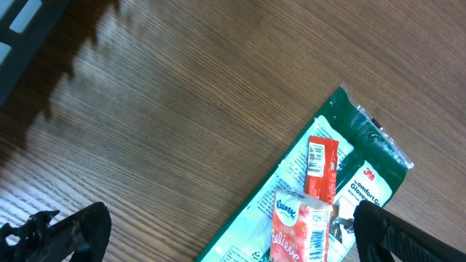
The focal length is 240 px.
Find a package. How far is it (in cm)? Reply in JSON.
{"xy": [301, 212], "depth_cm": 18.9}
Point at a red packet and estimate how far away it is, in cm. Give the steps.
Position in the image: (322, 159)
Endpoints: (307, 168), (336, 171)
Size in pixels = sqrt((336 - 307)^2 + (171 - 168)^2) = 29 px
Physical size ≈ 2.8 cm
Depth = focal length * physical size / size in pixels = 240 * 2.8 / 29 = 23.2 cm
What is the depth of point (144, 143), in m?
0.218
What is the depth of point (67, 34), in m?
0.203
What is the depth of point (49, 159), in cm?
20.2
